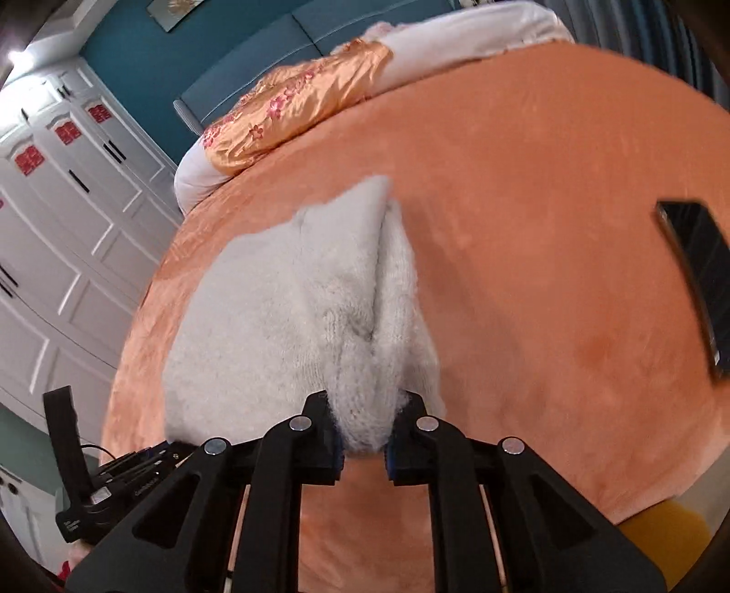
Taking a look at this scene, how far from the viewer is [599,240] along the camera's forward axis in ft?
0.51

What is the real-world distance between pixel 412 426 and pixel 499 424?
0.288ft

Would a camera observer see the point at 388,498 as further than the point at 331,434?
Yes

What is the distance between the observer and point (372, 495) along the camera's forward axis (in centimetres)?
14.3

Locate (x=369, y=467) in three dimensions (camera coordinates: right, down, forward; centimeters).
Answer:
(0.2, 11.1, 15.6)

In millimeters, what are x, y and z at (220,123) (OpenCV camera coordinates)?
(-553, -652, 810)

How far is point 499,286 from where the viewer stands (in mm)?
184

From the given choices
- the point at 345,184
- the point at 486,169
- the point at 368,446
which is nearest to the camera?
the point at 368,446

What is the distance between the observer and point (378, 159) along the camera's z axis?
394 millimetres

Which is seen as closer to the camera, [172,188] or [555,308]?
[555,308]

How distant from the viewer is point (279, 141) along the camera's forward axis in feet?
2.67

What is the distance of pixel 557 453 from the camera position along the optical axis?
0.11 meters

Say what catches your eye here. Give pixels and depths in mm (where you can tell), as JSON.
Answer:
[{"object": "orange satin cover", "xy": [297, 105], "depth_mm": 715}, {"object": "black phone", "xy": [698, 274]}, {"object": "garment", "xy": [283, 310]}]

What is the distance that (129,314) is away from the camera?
1.08 meters

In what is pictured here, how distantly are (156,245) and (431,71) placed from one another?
1.74 m

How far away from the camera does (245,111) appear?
0.77m

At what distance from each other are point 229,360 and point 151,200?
1.97m

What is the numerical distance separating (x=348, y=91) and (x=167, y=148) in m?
1.82
